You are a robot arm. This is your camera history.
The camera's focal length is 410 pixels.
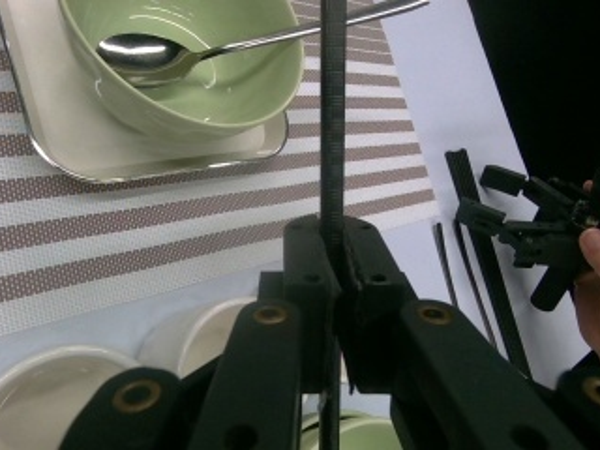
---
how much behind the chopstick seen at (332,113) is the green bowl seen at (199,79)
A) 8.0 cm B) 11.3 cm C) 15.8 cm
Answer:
C
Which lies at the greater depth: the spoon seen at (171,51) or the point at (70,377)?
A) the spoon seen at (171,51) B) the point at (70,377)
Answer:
A
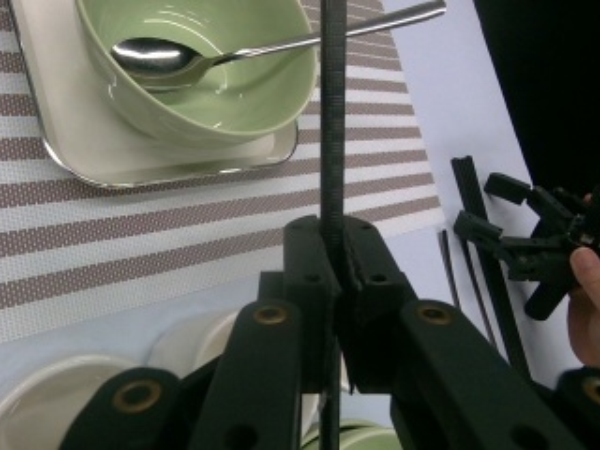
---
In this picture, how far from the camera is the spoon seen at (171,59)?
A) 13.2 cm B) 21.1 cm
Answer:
B
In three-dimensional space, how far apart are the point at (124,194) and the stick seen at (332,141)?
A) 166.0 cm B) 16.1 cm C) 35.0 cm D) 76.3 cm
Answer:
B
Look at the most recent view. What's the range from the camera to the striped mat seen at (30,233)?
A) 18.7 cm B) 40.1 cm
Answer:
A
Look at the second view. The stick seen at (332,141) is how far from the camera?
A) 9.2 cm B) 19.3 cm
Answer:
A
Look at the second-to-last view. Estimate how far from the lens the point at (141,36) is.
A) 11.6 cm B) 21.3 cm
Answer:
B
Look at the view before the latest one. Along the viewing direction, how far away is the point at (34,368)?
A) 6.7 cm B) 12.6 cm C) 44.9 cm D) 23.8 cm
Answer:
B
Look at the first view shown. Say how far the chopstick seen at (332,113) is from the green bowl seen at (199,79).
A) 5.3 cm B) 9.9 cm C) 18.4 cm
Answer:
C
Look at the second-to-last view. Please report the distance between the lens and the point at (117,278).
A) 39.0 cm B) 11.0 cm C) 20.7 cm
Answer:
C
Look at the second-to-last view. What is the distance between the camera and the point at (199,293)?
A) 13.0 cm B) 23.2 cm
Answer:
B
